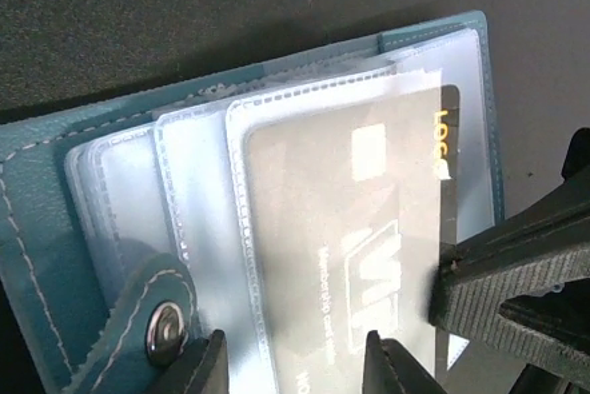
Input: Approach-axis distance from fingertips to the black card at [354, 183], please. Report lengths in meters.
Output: 0.031m
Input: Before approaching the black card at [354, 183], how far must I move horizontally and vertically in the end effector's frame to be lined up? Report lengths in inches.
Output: right: 0.5in, up: 0.9in
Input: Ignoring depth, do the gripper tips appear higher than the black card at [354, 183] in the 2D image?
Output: no
